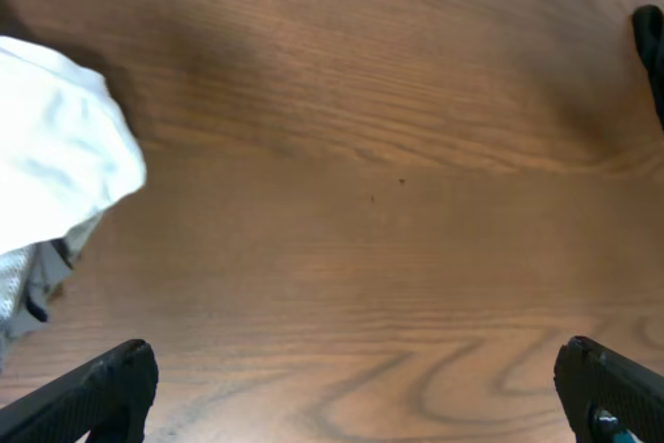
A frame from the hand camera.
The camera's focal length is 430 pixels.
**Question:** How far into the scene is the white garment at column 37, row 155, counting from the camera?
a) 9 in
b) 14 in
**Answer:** a) 9 in

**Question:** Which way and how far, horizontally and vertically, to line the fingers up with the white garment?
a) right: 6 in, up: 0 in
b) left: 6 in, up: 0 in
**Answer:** b) left: 6 in, up: 0 in

